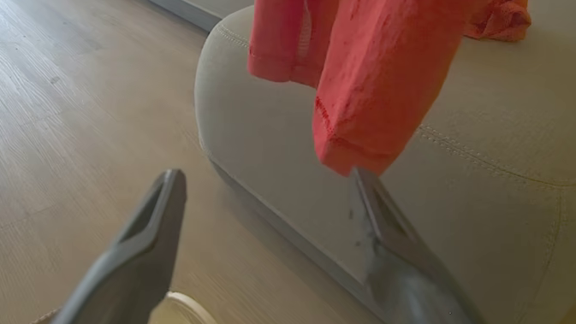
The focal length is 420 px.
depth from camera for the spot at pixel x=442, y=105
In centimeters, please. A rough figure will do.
42 centimeters
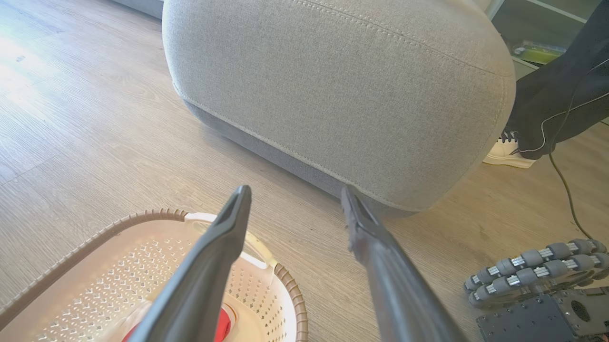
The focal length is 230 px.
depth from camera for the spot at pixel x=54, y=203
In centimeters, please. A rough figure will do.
39 centimeters
